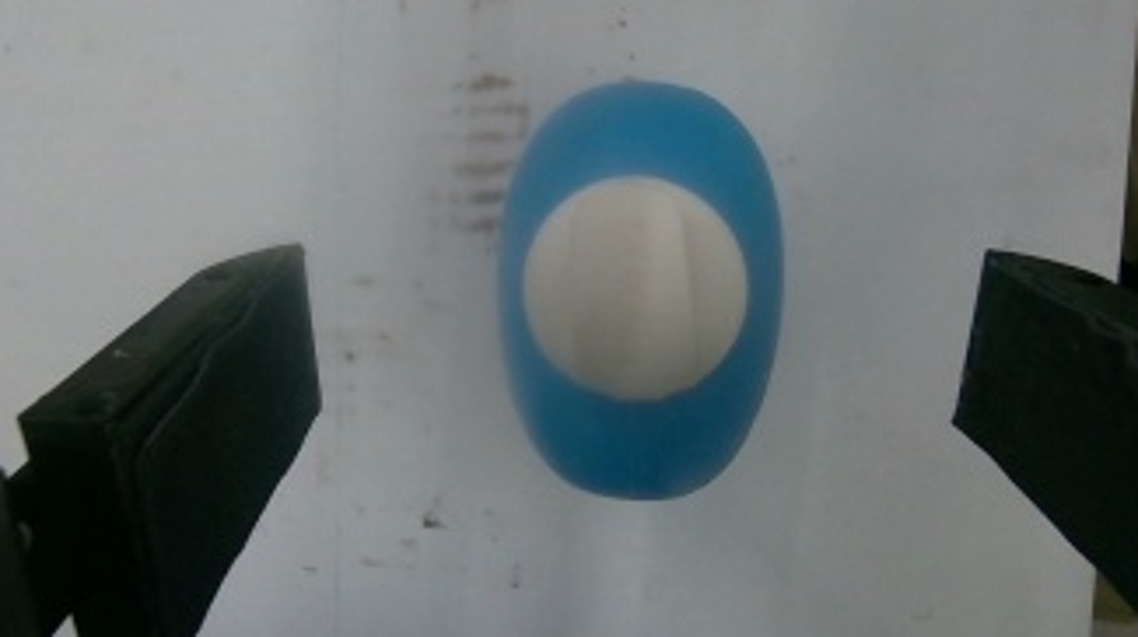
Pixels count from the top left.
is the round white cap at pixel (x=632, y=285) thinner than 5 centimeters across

Yes.

